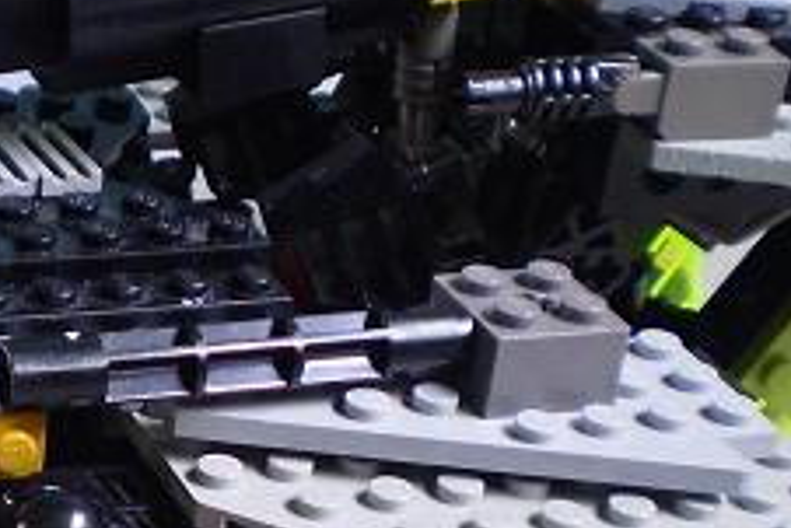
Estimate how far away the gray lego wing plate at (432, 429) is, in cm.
25.2
